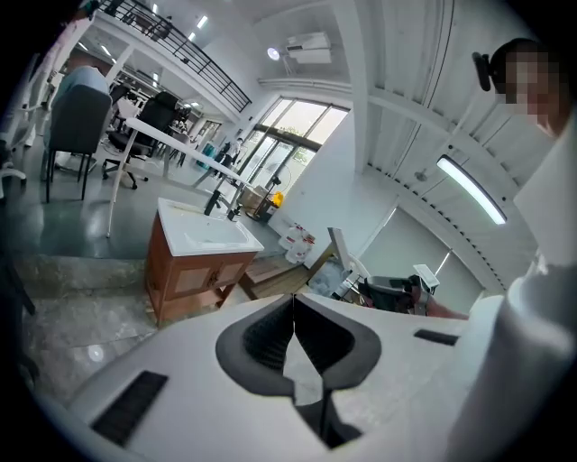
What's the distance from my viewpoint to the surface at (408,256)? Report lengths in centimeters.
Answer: The depth of the surface at (408,256) is 233.9 centimeters.
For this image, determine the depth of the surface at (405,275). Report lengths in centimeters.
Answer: The surface at (405,275) has a depth from the camera of 232.6 centimeters.
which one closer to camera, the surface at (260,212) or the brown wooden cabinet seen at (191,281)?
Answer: Of the brown wooden cabinet seen at (191,281) and the surface at (260,212), the one nearer the lens is the brown wooden cabinet seen at (191,281).
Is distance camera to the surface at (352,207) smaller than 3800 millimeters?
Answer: Yes.
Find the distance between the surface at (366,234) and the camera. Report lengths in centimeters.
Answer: Along the camera's viewing axis, the surface at (366,234) is 269.8 centimeters out.
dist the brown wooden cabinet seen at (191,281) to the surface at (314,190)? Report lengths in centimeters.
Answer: The distance from the brown wooden cabinet seen at (191,281) to the surface at (314,190) is 312.0 centimeters.
